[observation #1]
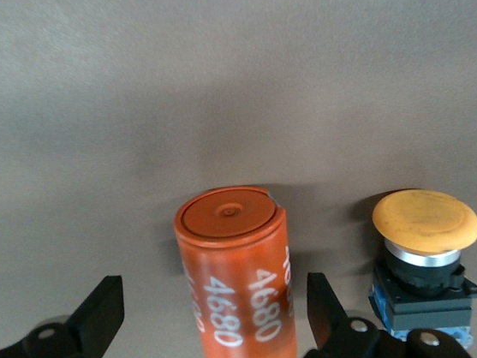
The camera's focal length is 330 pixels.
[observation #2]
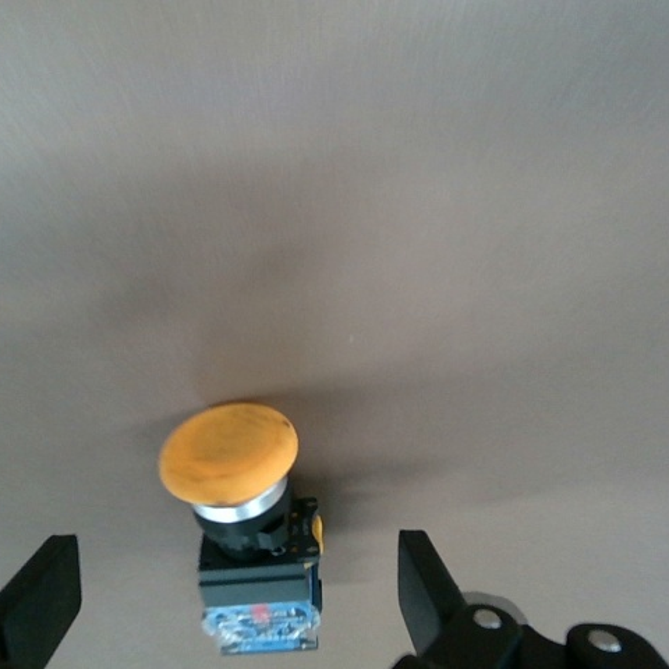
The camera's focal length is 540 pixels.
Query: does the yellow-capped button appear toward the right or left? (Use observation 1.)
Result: right
